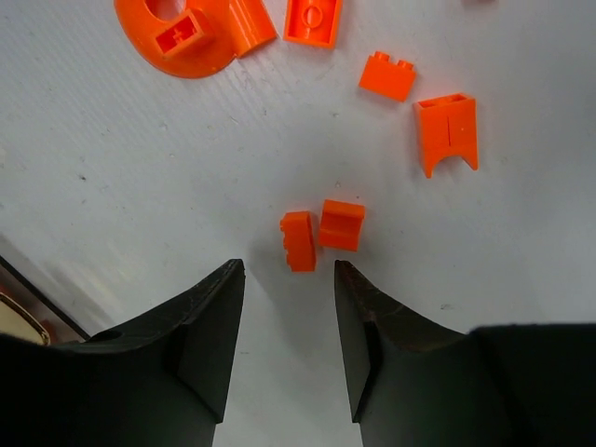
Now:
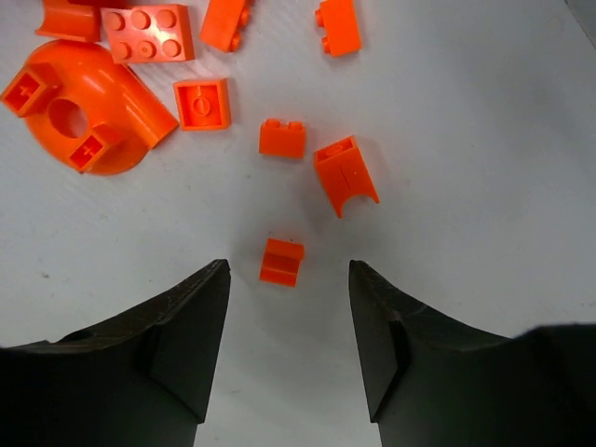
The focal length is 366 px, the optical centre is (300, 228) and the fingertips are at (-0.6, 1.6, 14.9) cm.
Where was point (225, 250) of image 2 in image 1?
[283, 196]
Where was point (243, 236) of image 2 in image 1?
[306, 184]
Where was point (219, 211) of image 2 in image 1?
[290, 148]
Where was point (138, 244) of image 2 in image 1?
[191, 164]
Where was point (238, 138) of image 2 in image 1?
[336, 67]
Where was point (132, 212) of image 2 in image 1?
[196, 126]
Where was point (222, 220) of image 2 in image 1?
[290, 159]
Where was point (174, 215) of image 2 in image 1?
[240, 141]
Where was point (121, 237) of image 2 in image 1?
[176, 151]
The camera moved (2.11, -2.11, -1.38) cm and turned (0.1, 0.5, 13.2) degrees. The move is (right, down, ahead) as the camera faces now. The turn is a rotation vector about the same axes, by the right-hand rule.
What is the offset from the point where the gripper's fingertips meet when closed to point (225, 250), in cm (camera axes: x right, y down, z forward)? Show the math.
Match in image 1: (283, 196)
Lens distortion: small
With the camera's turn undone = (283, 196) rotated by (-0.1, -0.5, -13.2) degrees = (273, 202)
Parallax in x = 273 - 225 = 48 px
Pixels from centre = 273 - 300 = -27 px
Depth = (focal length × move right - pixels from centre × move ahead) / parallax = (366 × 2.11 - (-27) × (-1.38)) / 48 = (772.26 - 37.26) / 48 = 735 / 48 = 15.3 cm
Right of the camera = (x - centre x) × depth / focal length = (225 - 300) × 15.3 / 366 = -3.1 cm
Down from the camera = (y - centre y) × depth / focal length = (250 - 228) × 15.3 / 366 = 0.9 cm
From the fingertips = (right, down, depth) - fingertips = (-3.1, 0.9, 15.3) - (-0.6, 1.6, 14.9) = (-2.5, -0.7, 0.4) cm
If I closed now, would that point be between the fingertips? maybe
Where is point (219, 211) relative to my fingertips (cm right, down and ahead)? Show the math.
Match in image 1: (290, 148)
Lens distortion: small
With the camera's turn undone = (290, 148) rotated by (-0.1, -0.5, -13.2) degrees = (269, 153)
Parallax in y = 153 - 211 = -58 px
Pixels from centre = 153 - 228 = -75 px
Depth = (focal length × move down - pixels from centre × move ahead) / parallax = (366 × (-2.11) - (-75) × (-1.38)) / (-58) = (-772.26 - 103.5) / (-58) = -875.76 / (-58) = 15.1 cm
Right of the camera = (x - centre x) × depth / focal length = (219 - 300) × 15.1 / 366 = -3.3 cm
Down from the camera = (y - centre y) × depth / focal length = (211 - 228) × 15.1 / 366 = -0.7 cm
From the fingertips = (right, down, depth) - fingertips = (-3.3, -0.7, 15.1) - (-0.6, 1.6, 14.9) = (-2.7, -2.3, 0.2) cm
If I closed now, would that point be between the fingertips? no
